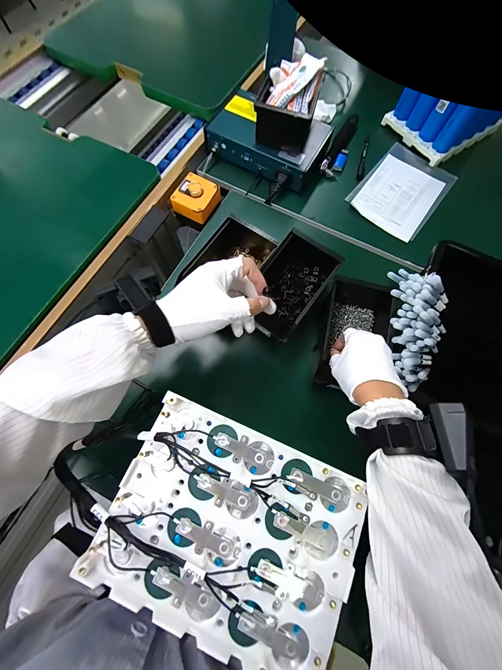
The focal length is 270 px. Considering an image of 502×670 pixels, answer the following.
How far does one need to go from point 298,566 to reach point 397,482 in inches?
4.82

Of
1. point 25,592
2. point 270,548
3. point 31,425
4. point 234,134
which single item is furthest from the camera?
point 234,134

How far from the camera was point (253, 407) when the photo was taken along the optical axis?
44.8 cm

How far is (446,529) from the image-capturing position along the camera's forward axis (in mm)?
214

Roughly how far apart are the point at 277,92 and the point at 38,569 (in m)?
0.92

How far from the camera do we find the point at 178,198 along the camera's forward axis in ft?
1.72

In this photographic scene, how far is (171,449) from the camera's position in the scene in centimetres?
27.8

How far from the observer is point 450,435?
0.26 meters

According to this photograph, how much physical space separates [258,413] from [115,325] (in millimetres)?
274

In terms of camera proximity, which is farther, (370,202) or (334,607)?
(370,202)

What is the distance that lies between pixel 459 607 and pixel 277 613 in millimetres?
147

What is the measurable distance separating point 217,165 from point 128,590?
0.70m

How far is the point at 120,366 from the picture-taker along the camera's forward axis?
24.3 centimetres

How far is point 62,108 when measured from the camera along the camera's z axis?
2.260ft

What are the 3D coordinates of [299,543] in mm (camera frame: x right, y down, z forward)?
(47, 201, 258)

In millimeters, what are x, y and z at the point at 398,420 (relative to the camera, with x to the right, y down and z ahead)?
(154, 89, 279)

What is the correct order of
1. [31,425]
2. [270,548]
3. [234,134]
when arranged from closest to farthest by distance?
[31,425], [270,548], [234,134]

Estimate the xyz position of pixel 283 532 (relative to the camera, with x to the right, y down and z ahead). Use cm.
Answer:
(3.2, 19.2, 26.0)

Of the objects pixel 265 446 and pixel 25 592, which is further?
pixel 25 592

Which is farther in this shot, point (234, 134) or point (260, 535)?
point (234, 134)

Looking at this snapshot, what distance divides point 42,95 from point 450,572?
1108 mm

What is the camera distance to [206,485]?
268 mm

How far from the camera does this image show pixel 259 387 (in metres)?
0.46
